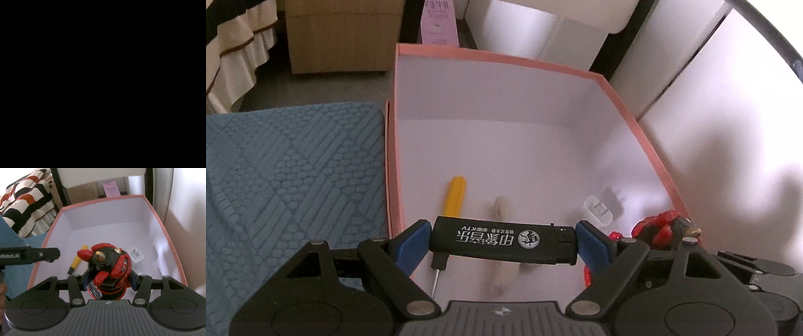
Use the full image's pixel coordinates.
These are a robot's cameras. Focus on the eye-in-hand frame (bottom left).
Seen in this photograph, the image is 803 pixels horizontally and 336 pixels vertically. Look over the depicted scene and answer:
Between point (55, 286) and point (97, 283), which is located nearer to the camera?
point (55, 286)

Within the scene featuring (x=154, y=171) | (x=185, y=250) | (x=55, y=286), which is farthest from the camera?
(x=154, y=171)

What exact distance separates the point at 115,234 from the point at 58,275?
0.797ft

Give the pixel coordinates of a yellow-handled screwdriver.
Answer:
[79,260]

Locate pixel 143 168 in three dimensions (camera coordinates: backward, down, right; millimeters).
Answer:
(-257, -278, 133)

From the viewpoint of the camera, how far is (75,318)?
4.5 cm

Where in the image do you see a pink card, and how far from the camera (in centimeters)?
(111, 190), 105.6 centimeters

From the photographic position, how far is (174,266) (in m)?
0.168

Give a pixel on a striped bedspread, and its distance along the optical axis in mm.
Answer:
[25,203], 589 mm

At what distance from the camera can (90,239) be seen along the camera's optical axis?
392 millimetres

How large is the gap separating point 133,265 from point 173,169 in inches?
11.69

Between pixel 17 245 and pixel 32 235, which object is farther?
pixel 32 235

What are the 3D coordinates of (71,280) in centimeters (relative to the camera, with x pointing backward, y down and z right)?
(-8.8, 2.5, -2.7)

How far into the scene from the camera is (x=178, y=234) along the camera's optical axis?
253mm

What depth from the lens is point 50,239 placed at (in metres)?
0.282

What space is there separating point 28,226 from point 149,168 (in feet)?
2.593

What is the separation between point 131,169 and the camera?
265mm

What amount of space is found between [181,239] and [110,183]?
113.3cm

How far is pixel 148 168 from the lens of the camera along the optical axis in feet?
0.819

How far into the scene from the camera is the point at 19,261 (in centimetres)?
9.5
